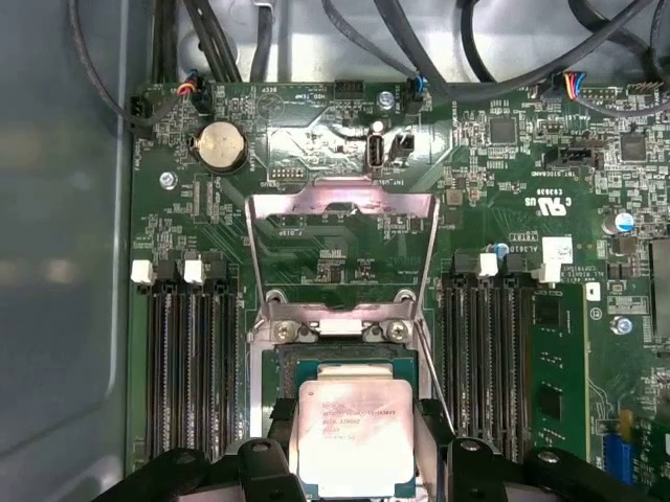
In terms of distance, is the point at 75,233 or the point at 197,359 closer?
the point at 75,233

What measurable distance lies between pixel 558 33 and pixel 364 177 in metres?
0.12

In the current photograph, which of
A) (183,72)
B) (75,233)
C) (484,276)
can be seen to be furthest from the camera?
(183,72)

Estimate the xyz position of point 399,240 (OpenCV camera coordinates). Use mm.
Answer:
(29, -7, 178)

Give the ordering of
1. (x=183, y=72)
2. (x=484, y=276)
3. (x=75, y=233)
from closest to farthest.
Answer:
1. (x=75, y=233)
2. (x=484, y=276)
3. (x=183, y=72)

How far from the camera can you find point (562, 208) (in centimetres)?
18.0

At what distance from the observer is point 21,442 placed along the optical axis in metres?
0.12

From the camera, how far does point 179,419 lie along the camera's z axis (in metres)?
0.17

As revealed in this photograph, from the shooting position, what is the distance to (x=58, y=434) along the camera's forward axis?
0.442 ft

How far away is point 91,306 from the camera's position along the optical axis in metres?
0.15

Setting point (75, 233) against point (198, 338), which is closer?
point (75, 233)

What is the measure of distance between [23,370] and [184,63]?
0.493ft

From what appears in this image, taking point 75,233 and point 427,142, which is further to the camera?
point 427,142

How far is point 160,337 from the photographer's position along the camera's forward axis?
0.17 meters

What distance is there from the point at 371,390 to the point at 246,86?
0.454ft

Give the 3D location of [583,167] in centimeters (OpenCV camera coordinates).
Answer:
(11.0, -3.9, 18.1)

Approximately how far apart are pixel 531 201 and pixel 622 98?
0.208 ft

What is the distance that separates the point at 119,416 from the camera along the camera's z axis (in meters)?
0.17

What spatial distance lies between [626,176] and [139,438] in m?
0.24

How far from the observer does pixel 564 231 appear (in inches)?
7.05

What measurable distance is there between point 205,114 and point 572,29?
17.8cm

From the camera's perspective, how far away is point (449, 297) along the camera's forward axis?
0.574ft

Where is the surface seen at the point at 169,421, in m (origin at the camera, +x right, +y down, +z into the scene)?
(-0.068, 0.069, 0.171)
